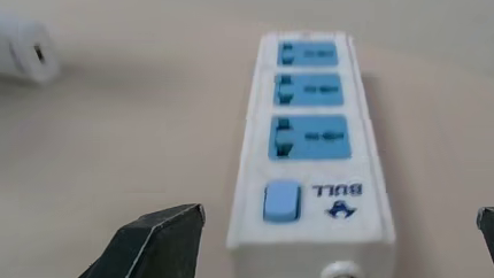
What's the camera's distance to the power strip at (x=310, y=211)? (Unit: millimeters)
164 millimeters

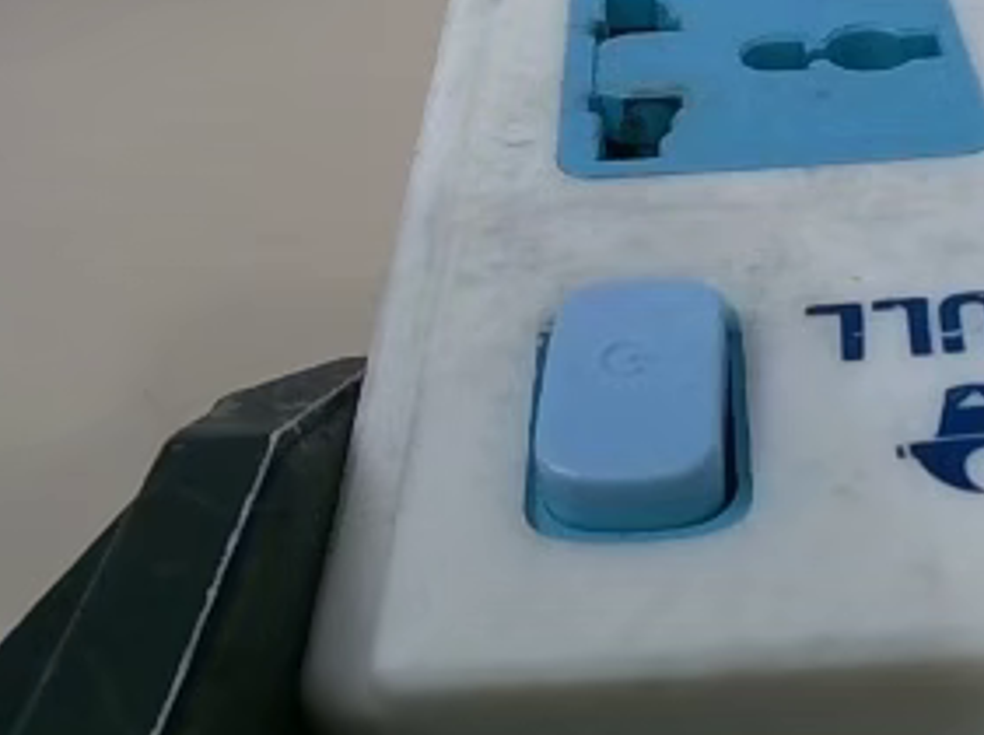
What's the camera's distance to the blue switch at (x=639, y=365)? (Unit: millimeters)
79 millimeters

